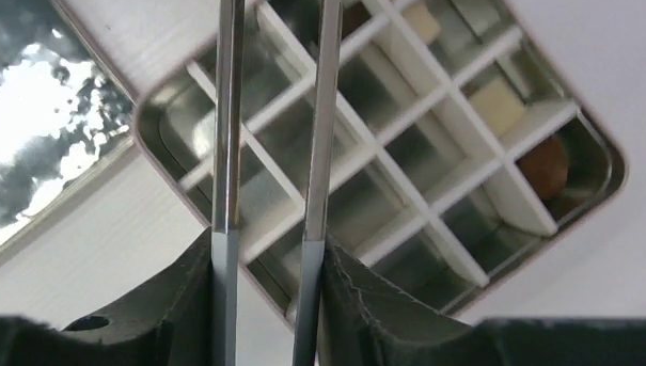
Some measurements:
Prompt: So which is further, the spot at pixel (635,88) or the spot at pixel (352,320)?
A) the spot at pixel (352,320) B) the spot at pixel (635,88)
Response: B)

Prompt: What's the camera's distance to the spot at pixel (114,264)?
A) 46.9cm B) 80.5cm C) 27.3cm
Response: C)

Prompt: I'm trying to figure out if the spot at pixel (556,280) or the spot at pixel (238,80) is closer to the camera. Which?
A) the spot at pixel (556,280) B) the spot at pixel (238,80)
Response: B)

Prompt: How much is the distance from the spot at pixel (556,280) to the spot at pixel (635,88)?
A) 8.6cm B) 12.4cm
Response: B)

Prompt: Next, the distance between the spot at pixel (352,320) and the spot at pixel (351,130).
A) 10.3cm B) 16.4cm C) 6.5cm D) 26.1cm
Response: B)

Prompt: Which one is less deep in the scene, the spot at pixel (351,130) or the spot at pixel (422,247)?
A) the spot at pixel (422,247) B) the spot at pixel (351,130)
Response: B)

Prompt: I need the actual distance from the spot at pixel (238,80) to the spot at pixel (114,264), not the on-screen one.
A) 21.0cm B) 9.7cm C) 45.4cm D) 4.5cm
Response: A)

